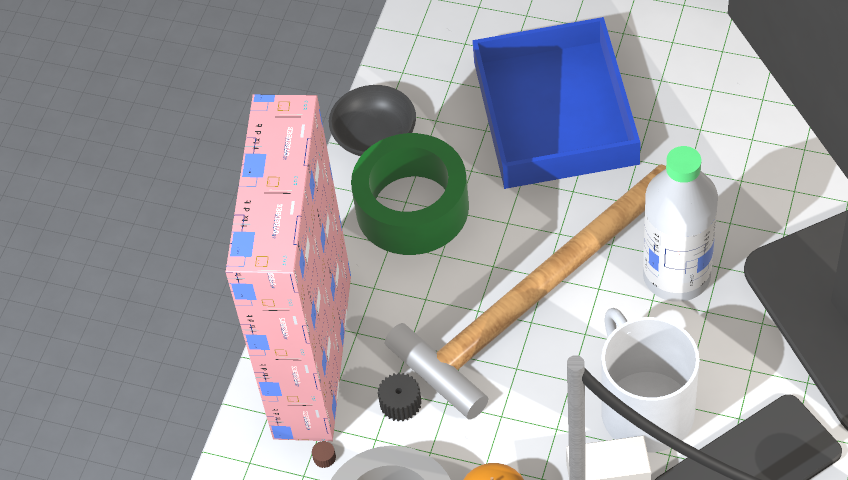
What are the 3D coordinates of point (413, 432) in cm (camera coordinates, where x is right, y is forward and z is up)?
(-0.9, 176.3, -17.4)

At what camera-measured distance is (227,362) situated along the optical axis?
273.6cm

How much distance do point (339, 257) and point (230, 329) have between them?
100.8 cm

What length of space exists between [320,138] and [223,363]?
1124 mm

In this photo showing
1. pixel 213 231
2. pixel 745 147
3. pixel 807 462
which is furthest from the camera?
pixel 213 231

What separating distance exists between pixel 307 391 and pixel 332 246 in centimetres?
13.6

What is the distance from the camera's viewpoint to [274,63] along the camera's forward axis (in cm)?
303.7

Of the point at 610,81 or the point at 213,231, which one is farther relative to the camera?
the point at 213,231

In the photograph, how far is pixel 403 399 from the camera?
1.76m

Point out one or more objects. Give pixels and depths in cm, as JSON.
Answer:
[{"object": "gear", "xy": [399, 397], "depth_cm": 175.9}, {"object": "box", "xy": [290, 266], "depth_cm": 154.0}]

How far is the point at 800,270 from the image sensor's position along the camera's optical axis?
1819mm

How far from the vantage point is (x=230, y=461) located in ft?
5.78

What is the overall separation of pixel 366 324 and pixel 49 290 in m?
1.11

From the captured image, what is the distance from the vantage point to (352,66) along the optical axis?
3.02m

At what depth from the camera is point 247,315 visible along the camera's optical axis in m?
1.59

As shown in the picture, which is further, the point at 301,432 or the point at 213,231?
the point at 213,231

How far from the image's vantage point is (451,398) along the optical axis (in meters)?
1.76

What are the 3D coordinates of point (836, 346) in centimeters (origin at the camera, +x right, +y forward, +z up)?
(37.3, 177.0, -9.6)
